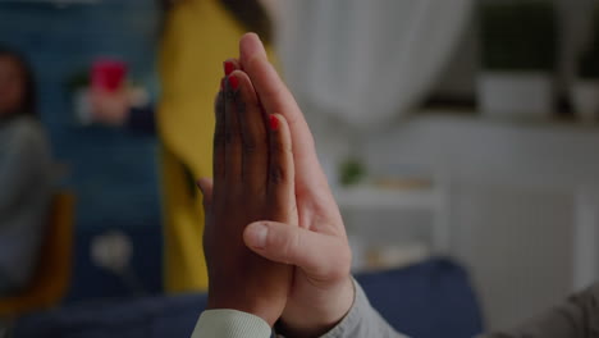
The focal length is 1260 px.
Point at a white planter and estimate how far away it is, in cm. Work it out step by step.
Location: (516, 95)
Edge pixels: (478, 94), (552, 97)
Apparent size = sqrt((552 - 478)**2 + (97 - 94)**2) = 74 px
True size ~ 20.0 cm
Depth = focal length * true size / apparent size = 1260 * 20.0 / 74 = 340.5 cm
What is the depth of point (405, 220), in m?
3.911
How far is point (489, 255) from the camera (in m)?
3.549
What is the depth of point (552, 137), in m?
3.315
